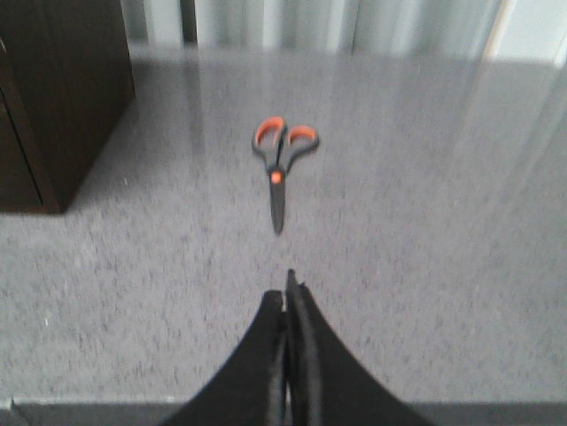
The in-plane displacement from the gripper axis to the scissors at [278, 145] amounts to 0.8 centimeters to the left and 4.3 centimeters down.
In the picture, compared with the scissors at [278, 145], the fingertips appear lower.
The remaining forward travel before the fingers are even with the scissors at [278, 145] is 39.1 centimeters.
